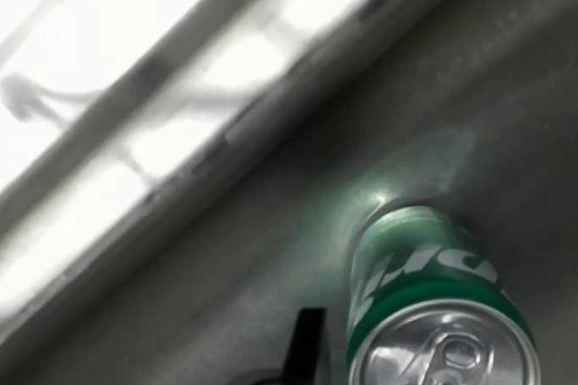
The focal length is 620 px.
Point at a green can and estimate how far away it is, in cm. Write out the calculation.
Pixel: (424, 281)
Opposite edges: (346, 336), (532, 336)
Span in pixels = 532 - 346 = 186 px
True span: about 5.2 cm
Depth = focal length * true span / span in pixels = 620 * 5.2 / 186 = 17.3 cm
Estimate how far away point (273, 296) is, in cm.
27.2
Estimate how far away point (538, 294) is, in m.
0.275
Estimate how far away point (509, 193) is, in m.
0.259
